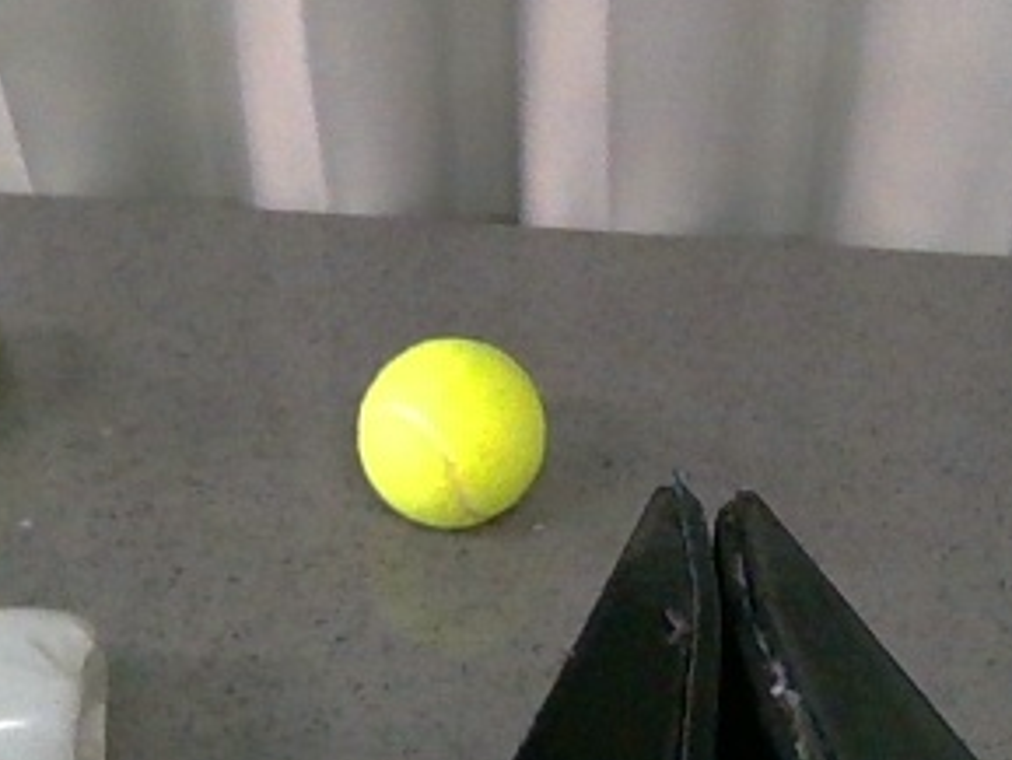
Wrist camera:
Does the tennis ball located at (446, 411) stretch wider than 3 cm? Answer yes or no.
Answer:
Yes
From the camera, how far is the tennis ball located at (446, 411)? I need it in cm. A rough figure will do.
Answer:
About 49 cm.
